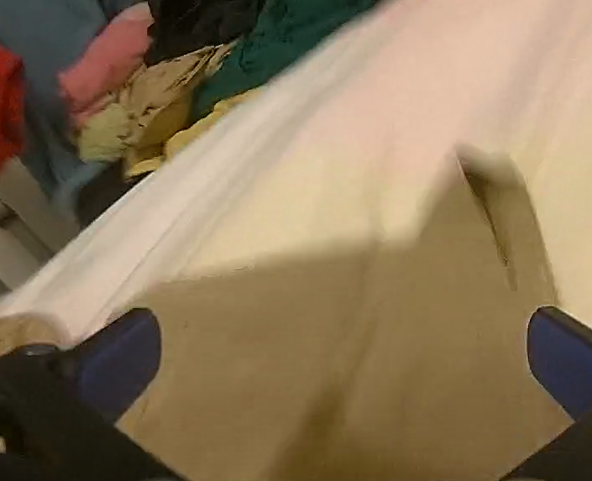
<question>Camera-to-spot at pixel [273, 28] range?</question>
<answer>101.0 cm</answer>
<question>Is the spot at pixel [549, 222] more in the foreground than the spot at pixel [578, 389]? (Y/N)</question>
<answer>N</answer>
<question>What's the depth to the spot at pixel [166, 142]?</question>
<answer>103.0 cm</answer>
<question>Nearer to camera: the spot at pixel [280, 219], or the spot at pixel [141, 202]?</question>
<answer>the spot at pixel [280, 219]</answer>
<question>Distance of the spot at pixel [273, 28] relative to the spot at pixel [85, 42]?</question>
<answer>48.3 cm</answer>
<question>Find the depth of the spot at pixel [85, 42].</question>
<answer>124.1 cm</answer>
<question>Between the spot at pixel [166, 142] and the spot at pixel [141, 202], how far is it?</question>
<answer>61.6 cm</answer>
